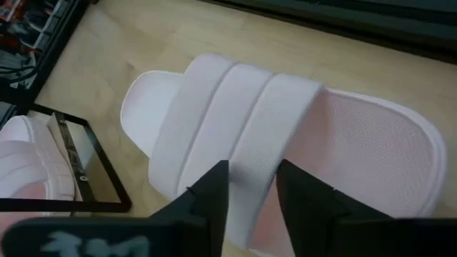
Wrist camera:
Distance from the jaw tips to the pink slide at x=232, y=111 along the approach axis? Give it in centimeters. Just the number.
1.3
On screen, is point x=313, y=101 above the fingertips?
yes
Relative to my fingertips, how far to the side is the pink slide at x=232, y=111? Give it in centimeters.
0.9 to the left
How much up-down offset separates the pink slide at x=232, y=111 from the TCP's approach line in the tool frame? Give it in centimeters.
2.4 up
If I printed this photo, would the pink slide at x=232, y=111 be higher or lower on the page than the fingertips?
higher
